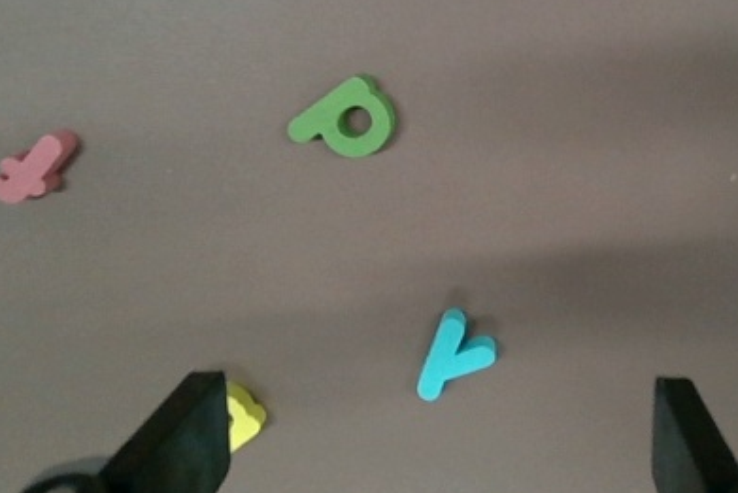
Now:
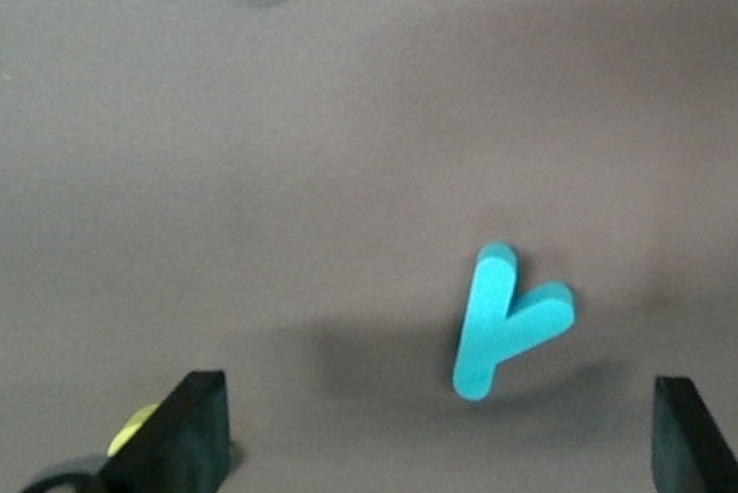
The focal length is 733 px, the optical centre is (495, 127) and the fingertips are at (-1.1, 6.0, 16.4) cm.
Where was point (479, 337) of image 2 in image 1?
[436, 363]
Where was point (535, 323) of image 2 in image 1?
[472, 359]
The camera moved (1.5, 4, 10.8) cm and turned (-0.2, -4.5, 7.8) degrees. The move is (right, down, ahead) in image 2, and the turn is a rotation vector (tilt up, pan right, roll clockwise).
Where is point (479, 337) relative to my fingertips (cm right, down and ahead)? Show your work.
Match in image 1: (436, 363)
Lens distortion: small
Without the rotation = (436, 363) rotated by (0.2, 4.5, -7.8) degrees = (526, 362)
Shift in x = 526 - 479 = 47 px
Pixels from centre = 526 - 495 = 31 px
Depth = (focal length × move right - pixels from centre × move ahead) / shift = (733 × 1.5 - 31 × 10.8) / 47 = (1099.5 - 334.8) / 47 = 764.7 / 47 = 16.3 cm
Right of the camera = (x - centre x) × depth / focal length = (479 - 495) × 16.3 / 733 = -0.4 cm
Down from the camera = (y - centre y) × depth / focal length = (337 - 127) × 16.3 / 733 = 4.7 cm
From the fingertips = (right, down, depth) - fingertips = (-0.4, 4.7, 16.3) - (-1.1, 6.0, 16.4) = (0.7, -1.3, -0.1) cm
Is that point where the fingertips would close? maybe
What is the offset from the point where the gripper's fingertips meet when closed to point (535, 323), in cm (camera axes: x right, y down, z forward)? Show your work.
Match in image 1: (472, 359)
Lens distortion: small
Without the rotation = (472, 359) rotated by (0.2, 4.5, -7.8) degrees = (561, 354)
Shift in y = 354 - 323 = 31 px
Pixels from centre = 354 - 127 = 227 px
Depth = (focal length × move down - pixels from centre × move ahead) / shift = (733 × 4 - 227 × 10.8) / 31 = (2932 - 2451.6) / 31 = 480.4 / 31 = 15.5 cm
Right of the camera = (x - centre x) × depth / focal length = (535 - 495) × 15.5 / 733 = 0.8 cm
Down from the camera = (y - centre y) × depth / focal length = (323 - 127) × 15.5 / 733 = 4.1 cm
From the fingertips = (right, down, depth) - fingertips = (0.8, 4.1, 15.5) - (-1.1, 6.0, 16.4) = (1.9, -1.9, -0.9) cm
Is that point where the fingertips would close? no
